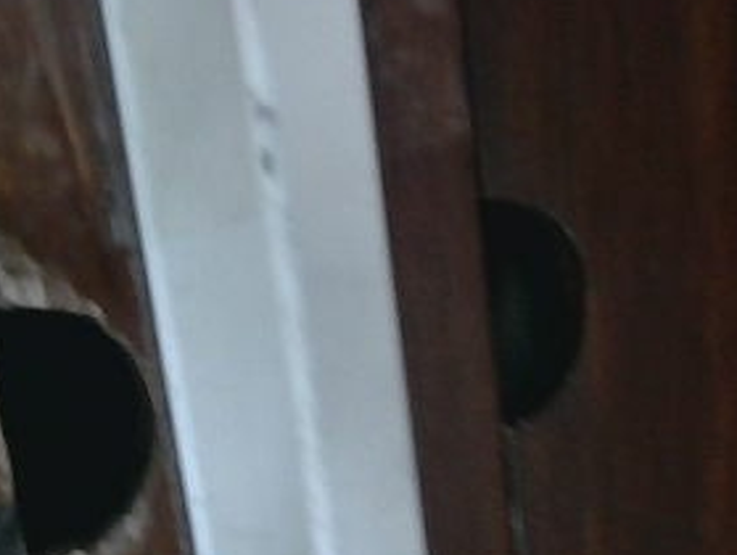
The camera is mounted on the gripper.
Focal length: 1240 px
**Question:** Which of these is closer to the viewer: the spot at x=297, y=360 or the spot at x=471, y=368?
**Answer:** spot at x=297, y=360

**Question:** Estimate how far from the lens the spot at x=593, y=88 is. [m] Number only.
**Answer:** 0.202

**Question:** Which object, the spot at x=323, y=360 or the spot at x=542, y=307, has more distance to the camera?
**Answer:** spot at x=542, y=307

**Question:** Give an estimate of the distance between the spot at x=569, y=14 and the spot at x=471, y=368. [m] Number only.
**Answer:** 0.059

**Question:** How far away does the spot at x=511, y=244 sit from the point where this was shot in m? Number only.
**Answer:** 0.201

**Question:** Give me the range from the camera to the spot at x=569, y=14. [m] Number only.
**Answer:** 0.196

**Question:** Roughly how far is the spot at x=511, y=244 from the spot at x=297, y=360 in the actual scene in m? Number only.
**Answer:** 0.063

